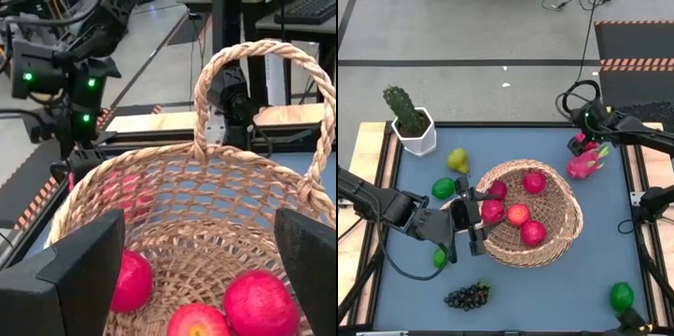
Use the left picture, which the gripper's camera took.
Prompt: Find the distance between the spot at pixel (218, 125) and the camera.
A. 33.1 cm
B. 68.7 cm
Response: B

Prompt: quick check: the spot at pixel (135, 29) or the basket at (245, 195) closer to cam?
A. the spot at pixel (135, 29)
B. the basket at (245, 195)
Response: B

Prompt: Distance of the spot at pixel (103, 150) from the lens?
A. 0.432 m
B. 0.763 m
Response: B

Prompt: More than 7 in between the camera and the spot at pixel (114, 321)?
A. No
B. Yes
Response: B

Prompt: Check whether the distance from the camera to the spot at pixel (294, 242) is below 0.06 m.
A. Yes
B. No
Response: B

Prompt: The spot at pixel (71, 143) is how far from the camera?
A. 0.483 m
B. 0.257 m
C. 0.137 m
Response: A

